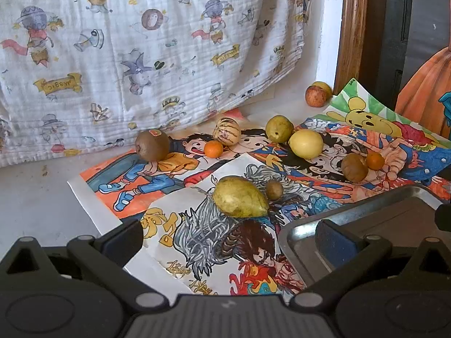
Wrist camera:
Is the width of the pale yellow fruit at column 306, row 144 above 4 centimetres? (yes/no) Yes.
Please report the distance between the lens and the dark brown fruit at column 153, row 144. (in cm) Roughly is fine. 44 centimetres.
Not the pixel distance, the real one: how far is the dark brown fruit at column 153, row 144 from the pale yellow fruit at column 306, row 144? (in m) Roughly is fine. 0.27 metres.
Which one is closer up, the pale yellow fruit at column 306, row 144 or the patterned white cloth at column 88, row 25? The patterned white cloth.
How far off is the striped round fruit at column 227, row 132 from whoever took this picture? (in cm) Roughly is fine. 50 centimetres.
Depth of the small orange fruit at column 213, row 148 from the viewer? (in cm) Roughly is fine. 47 centimetres.
